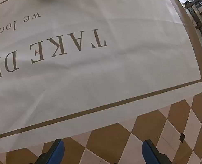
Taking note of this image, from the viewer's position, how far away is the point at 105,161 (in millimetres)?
138

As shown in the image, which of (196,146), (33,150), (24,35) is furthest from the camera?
(196,146)

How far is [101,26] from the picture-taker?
0.547 ft

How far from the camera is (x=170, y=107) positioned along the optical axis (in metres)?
0.168

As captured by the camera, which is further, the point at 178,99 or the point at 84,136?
the point at 178,99

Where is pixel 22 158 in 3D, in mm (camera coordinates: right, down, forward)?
(-105, 93, 119)

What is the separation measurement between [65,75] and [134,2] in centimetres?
17.2

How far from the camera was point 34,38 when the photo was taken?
0.483 feet

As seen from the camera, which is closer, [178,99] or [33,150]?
[33,150]

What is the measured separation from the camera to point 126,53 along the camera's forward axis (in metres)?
0.166

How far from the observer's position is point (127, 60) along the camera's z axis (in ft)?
0.542

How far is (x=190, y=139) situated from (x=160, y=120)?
0.285ft

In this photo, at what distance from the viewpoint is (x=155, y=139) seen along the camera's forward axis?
0.511ft

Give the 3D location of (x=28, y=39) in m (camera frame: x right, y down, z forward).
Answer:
(-0.095, -0.062, 0.146)

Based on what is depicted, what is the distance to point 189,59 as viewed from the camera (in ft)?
0.630

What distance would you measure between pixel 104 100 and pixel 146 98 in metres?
0.059

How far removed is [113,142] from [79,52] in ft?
0.394

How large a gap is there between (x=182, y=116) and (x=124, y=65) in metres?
0.126

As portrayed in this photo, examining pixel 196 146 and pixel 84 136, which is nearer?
pixel 84 136

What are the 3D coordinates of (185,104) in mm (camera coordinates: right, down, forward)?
(141, 30, 175)

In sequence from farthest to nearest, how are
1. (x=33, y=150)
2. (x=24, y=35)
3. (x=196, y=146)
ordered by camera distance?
1. (x=196, y=146)
2. (x=24, y=35)
3. (x=33, y=150)

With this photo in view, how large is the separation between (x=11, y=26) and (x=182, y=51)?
11.12 inches

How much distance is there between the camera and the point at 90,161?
13.5 cm
